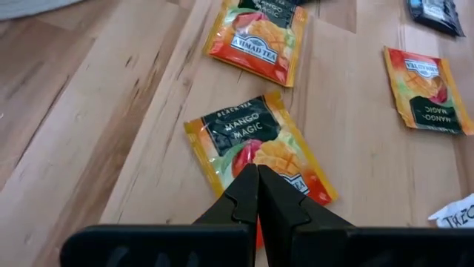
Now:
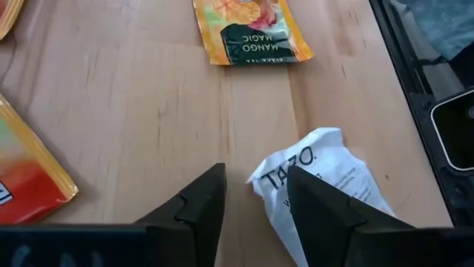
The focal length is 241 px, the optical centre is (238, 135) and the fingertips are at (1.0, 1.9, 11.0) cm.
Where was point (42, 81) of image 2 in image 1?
[308, 116]
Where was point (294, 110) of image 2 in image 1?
[458, 175]
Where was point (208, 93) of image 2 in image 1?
[399, 146]
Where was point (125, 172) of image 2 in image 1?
[355, 190]
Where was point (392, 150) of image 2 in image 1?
out of view
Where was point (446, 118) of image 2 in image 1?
out of view
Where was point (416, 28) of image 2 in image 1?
out of view
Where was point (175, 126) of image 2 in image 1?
[381, 165]
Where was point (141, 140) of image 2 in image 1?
[363, 170]
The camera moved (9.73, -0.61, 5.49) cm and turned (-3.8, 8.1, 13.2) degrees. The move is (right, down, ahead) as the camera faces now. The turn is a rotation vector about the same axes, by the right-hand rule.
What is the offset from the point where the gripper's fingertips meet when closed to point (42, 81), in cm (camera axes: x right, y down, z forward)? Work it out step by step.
Same point in image 1: (308, 116)
Lens distortion: small
Corrected for the turn = (308, 116) rotated by (3.8, -8.1, -13.2) degrees = (265, 89)
Parallax in x = 265 - 42 = 223 px
Pixels from centre = 265 - 238 = 27 px
Depth = (focal length * move right - pixels from centre * move ahead) / parallax = (241 * 9.73 - 27 * 5.49) / 223 = (2344.93 - 148.23) / 223 = 2196.7 / 223 = 9.9 cm
Right of the camera = (x - centre x) * depth / focal length = (42 - 238) * 9.9 / 241 = -8.1 cm
Down from the camera = (y - centre y) * depth / focal length = (81 - 135) * 9.9 / 241 = -2.2 cm
Offset = (right, down, depth) - fingertips = (-8.1, -2.2, 9.9) - (1.0, 1.9, 11.0) = (-9.1, -4.1, -1.1) cm
Between the fingers? no
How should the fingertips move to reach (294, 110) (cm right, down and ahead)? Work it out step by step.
Same point in image 1: (458, 175)
Lens distortion: small
Corrected for the turn = (458, 175) rotated by (3.8, -8.1, -13.2) degrees = (403, 114)
Parallax in x = 403 - 294 = 109 px
Pixels from centre = 403 - 238 = 165 px
Depth = (focal length * move right - pixels from centre * move ahead) / parallax = (241 * 9.73 - 165 * 5.49) / 109 = (2344.93 - 905.85) / 109 = 1439.08 / 109 = 13.2 cm
Right of the camera = (x - centre x) * depth / focal length = (294 - 238) * 13.2 / 241 = 3.1 cm
Down from the camera = (y - centre y) * depth / focal length = (110 - 135) * 13.2 / 241 = -1.4 cm
Offset = (right, down, depth) - fingertips = (3.1, -1.4, 13.2) - (1.0, 1.9, 11.0) = (2.1, -3.3, 2.2) cm
Between the fingers? no
